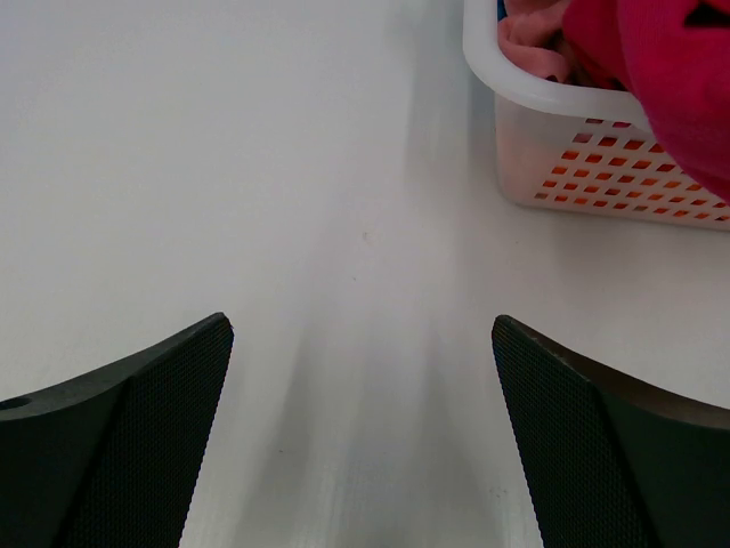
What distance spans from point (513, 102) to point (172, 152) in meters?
0.230

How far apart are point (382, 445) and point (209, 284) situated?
0.126 meters

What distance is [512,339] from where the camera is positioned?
13.7cm

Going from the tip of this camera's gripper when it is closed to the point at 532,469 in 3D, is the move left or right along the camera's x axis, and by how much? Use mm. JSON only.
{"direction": "right", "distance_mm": 47}

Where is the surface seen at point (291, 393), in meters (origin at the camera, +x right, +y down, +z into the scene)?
(-0.036, 0.057, 0.212)

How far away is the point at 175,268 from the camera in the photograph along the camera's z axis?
0.823 ft

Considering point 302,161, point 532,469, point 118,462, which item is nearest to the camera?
point 118,462

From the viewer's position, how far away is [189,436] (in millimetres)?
119

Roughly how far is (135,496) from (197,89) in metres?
0.314

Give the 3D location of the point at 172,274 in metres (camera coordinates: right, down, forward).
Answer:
(-0.109, 0.001, 0.249)

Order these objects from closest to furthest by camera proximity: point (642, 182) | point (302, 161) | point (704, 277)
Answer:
point (642, 182)
point (704, 277)
point (302, 161)

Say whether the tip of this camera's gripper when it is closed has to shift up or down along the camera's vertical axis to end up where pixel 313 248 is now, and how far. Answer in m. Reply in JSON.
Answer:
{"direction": "up", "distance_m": 0.032}

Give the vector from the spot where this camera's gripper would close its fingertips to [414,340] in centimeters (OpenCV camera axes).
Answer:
(2.7, 1.5, 7.4)

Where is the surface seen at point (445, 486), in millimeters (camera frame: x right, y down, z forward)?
(33, 91, 189)

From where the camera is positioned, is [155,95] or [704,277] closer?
[704,277]

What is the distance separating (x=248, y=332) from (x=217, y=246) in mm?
60

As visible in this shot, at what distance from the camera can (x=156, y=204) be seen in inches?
10.87

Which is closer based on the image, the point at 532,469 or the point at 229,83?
the point at 532,469

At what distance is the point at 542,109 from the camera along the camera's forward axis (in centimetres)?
16.1

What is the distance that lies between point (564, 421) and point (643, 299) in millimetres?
165

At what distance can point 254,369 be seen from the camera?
21.9 cm

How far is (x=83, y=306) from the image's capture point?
0.790ft

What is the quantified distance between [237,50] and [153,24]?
0.307 ft

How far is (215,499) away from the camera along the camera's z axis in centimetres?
19.0

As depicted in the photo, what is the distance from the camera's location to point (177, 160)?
295mm

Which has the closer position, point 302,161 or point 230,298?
point 230,298

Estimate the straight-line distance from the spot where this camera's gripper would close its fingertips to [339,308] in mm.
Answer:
85
